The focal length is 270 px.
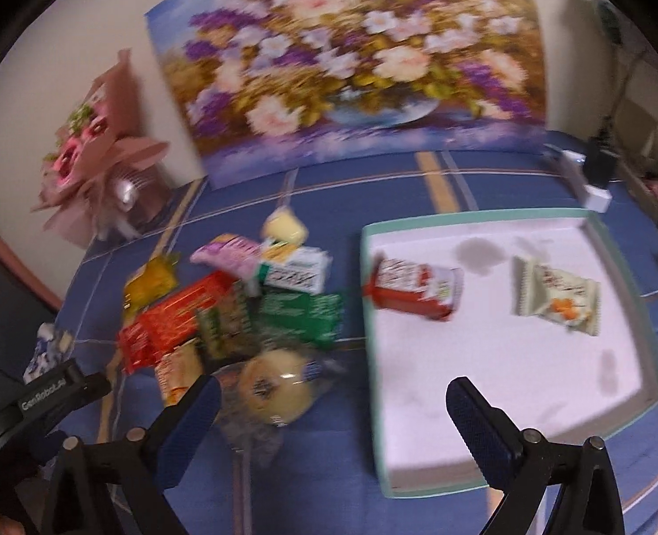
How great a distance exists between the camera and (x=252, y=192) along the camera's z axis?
0.41 m

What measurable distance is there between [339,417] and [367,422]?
2.2 centimetres

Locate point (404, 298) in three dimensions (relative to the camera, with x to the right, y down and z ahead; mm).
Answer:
(60, 24, 208)

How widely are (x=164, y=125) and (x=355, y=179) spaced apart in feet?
1.34

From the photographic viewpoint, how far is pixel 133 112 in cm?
36.2

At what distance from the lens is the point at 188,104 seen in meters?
0.35

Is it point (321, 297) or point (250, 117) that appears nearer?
point (321, 297)

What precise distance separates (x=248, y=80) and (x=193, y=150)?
223mm

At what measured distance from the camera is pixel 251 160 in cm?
41.6

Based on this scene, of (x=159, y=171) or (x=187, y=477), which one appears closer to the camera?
(x=187, y=477)

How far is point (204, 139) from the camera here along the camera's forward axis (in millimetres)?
390

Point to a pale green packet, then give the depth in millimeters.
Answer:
(556,295), 171 millimeters

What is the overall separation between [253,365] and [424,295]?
0.456 ft

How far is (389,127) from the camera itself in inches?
14.20

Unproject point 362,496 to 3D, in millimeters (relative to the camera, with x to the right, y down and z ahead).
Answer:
(24, 164, 142)

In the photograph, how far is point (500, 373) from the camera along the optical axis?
17.1 centimetres

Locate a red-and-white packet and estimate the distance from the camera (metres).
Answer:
[415, 289], 0.208 metres

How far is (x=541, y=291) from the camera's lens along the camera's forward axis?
0.18 metres

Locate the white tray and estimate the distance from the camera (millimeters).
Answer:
(430, 398), 176 millimeters

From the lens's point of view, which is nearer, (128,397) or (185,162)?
(128,397)
